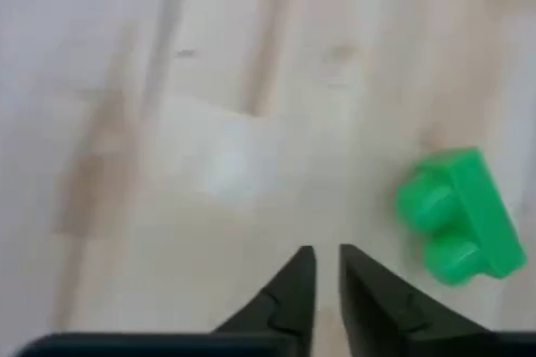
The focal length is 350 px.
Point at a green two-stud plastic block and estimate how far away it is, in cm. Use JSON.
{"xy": [451, 208], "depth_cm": 16.3}
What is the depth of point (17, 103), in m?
0.121
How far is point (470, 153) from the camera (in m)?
0.161
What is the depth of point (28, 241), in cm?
12.5
